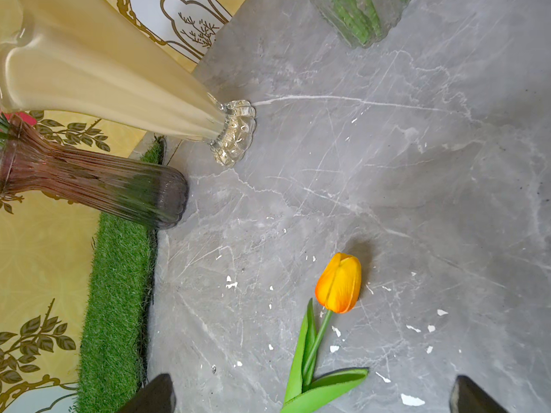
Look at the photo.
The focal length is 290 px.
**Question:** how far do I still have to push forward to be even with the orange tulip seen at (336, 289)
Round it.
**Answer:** Approximately 12 centimeters.

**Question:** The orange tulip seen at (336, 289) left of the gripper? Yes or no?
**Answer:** No.

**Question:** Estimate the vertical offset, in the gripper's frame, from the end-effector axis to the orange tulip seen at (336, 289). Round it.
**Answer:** 6 centimeters down.

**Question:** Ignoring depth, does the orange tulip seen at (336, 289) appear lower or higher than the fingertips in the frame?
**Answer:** Higher.

